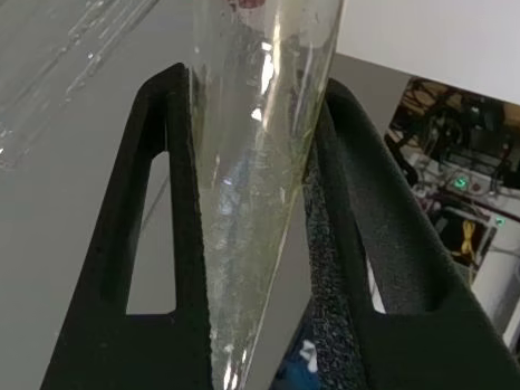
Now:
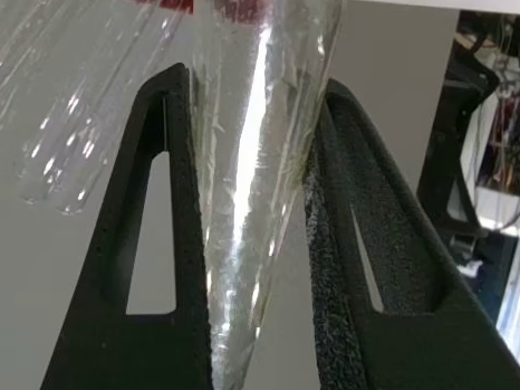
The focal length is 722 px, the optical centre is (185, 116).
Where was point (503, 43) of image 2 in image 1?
[427, 145]
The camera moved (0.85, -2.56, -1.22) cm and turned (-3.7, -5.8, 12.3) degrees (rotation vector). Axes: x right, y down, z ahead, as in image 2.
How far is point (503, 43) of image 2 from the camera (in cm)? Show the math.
In image 1: (427, 145)
Lens distortion: small
With the camera's turn undone = (427, 145) rotated by (3.7, 5.8, -12.3) degrees = (507, 36)
Parallax in y = 36 - 43 = -7 px, too small to triangulate
Depth ~ 281.1 cm
